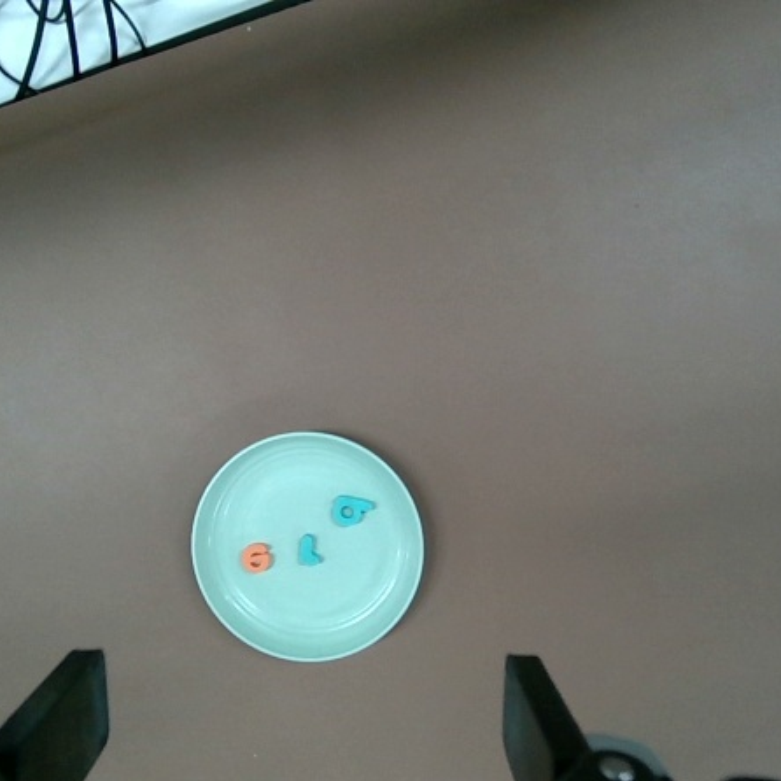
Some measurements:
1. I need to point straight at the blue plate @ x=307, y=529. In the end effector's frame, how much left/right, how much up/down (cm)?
2.8cm to the left, 8.4cm down
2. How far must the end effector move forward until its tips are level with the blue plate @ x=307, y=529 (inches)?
16.8in
